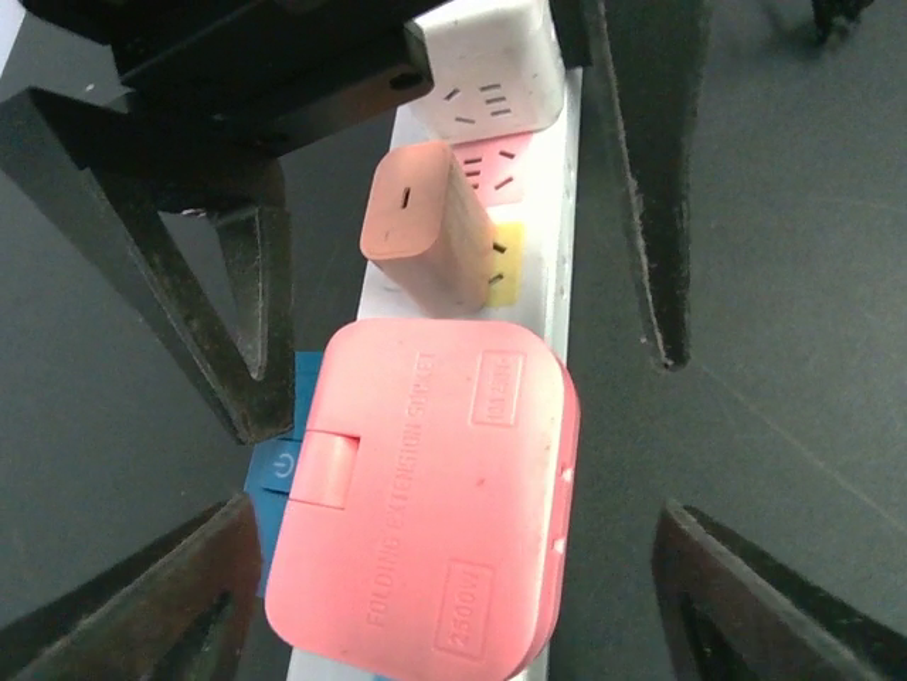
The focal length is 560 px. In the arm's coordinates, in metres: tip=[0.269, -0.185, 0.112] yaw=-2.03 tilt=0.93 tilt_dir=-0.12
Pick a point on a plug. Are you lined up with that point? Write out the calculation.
Plug: pixel (427, 227)
Spot straight below the gripper: (460, 537)
Offset right in the image ≈ -0.024 m
Offset up in the image ≈ 0.089 m
Image right, in the arm's axes = (cos(yaw), sin(yaw)) = (cos(-2.03), sin(-2.03)) = (-0.443, -0.896)
Image up, in the arm's axes = (-sin(yaw), cos(yaw)) = (0.896, -0.443)
Move = offset right · image right + offset up · image up = -0.024 · (-0.443, -0.896) + 0.089 · (0.896, -0.443) = (0.090, -0.018) m
Target = tip + move = (0.269, -0.185) + (0.090, -0.018) = (0.359, -0.203) m
Distance to move = √(0.090² + (-0.018)²) = 0.092 m
Lined up (within 0.02 m)? 0.092 ≥ 0.02, so no
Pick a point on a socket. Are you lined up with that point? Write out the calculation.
Socket: pixel (492, 163)
Spot straight below the gripper: (460, 537)
Offset right in the image ≈ -0.018 m (measured parallel to the ground, though from here the point appears right of the landing spot)
Offset up in the image ≈ 0.145 m
Image right, in the arm's axes = (cos(yaw), sin(yaw)) = (cos(-2.03), sin(-2.03)) = (-0.443, -0.896)
Image up, in the arm's axes = (-sin(yaw), cos(yaw)) = (0.896, -0.443)
Move = offset right · image right + offset up · image up = -0.018 · (-0.443, -0.896) + 0.145 · (0.896, -0.443) = (0.138, -0.048) m
Target = tip + move = (0.269, -0.185) + (0.138, -0.048) = (0.407, -0.233) m
Distance to move = √(0.138² + (-0.048)²) = 0.146 m
Lined up (within 0.02 m)? 0.146 ≥ 0.02, so no
